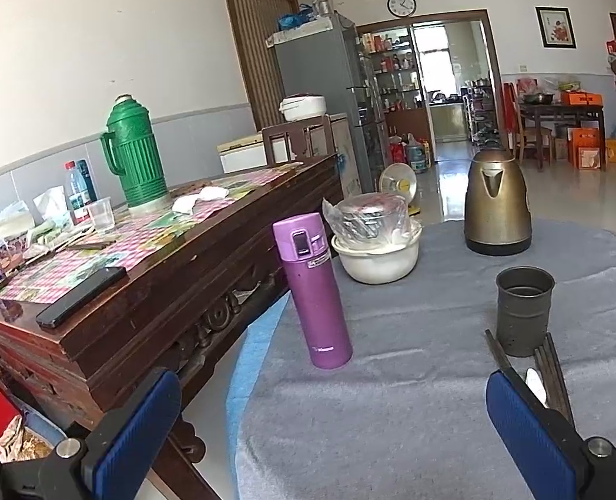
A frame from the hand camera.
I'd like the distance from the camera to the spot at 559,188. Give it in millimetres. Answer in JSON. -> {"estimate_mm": 2789}
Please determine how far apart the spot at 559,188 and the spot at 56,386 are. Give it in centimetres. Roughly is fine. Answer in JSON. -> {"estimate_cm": 371}
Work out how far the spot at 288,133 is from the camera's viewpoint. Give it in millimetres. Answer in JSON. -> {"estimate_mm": 1864}
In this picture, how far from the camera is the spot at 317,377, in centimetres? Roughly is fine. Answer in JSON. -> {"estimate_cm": 47}
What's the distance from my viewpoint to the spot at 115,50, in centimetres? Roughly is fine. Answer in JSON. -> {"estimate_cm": 149}
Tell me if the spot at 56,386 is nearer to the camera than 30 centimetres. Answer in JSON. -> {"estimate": false}
